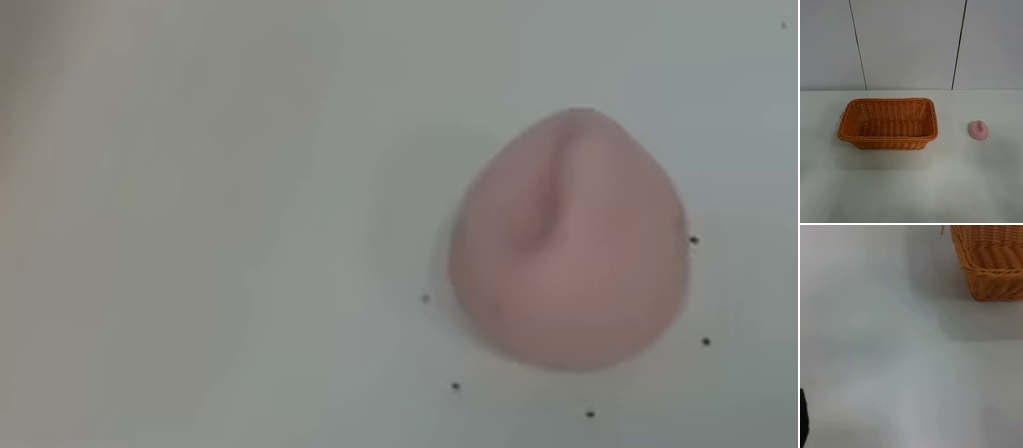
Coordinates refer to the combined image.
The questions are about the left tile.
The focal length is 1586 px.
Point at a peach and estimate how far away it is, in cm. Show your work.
Location: (570, 239)
Endpoints: (484, 339), (659, 164)
Size in pixels = √((659 - 484)² + (339 - 164)²) = 247 px
Actual size ≈ 7.5 cm
Depth = focal length · actual size / size in pixels = 1586 · 7.5 / 247 = 48.2 cm
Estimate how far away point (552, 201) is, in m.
0.459
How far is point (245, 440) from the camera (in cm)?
46.0
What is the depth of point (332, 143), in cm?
54.6
